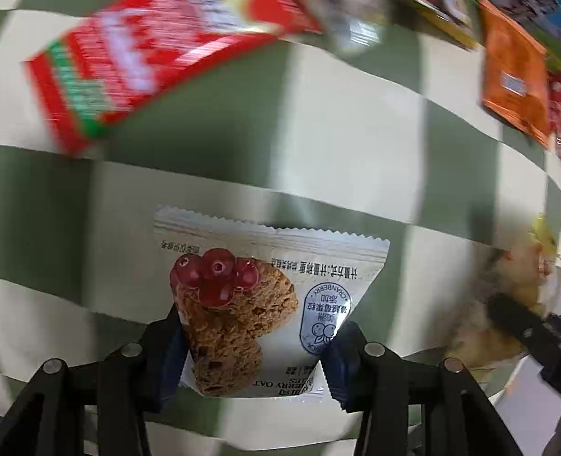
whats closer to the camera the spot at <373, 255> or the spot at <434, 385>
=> spot at <434, 385>
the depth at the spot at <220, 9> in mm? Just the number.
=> 110
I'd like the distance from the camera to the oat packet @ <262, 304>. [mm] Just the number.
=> 86
